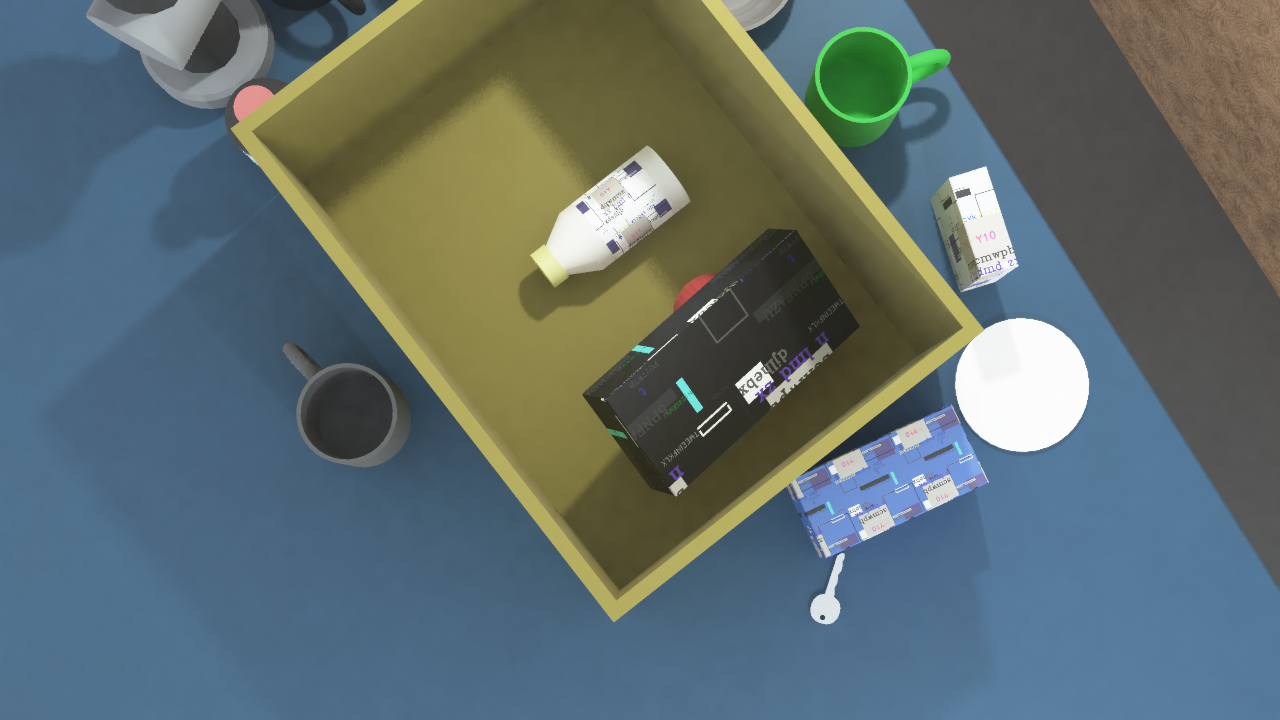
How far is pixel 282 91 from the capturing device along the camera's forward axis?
1326 mm

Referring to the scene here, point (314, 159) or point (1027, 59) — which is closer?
point (314, 159)

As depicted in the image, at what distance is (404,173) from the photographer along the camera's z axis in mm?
1541

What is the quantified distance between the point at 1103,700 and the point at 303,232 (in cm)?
68.6

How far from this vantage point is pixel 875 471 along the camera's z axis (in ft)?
4.79

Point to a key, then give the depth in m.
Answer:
[828,599], 1.514 m

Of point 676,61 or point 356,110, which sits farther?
point 676,61

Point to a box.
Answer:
(973, 229)

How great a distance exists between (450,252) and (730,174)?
0.22 metres

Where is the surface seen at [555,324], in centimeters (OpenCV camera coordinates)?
(-6.3, -2.6, 153.1)

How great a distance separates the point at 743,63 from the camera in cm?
135.2

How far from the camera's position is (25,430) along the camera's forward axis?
1.53m

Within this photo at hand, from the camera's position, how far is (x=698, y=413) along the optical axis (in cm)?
141.7

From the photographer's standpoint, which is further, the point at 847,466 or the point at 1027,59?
the point at 1027,59

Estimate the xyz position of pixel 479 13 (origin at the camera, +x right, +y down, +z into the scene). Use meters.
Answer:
(-0.113, -0.244, 1.450)

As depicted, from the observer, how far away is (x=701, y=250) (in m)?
1.54

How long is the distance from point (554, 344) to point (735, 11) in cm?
28.5

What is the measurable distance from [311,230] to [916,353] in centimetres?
47.1

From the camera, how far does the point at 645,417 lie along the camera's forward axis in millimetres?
1399
